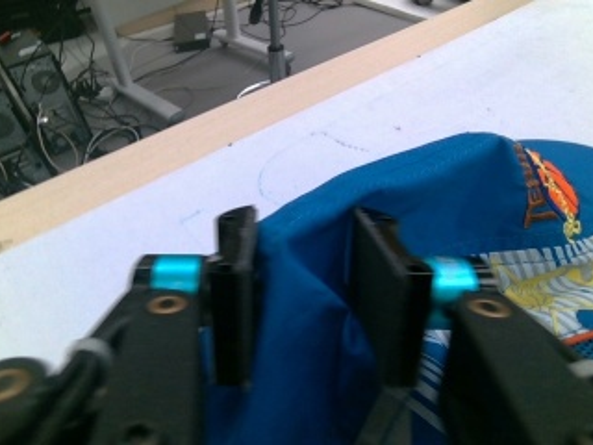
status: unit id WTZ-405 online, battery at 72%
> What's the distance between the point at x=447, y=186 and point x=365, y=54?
34.9 cm
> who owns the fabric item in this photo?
can't tell from the photo
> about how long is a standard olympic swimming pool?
it's 50 meters long.
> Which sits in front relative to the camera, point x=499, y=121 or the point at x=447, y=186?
the point at x=447, y=186
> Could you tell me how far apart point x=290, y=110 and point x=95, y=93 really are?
160.9 cm
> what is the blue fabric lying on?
it's lying on the white surface of the table.
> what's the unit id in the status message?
the unit id is WTZ-405.
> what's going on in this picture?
a black robot gripper is closed around a fold of blue fabric over a white-topped table, with cables and computer gear on the floor behind.
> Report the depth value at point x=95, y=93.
164.0 cm
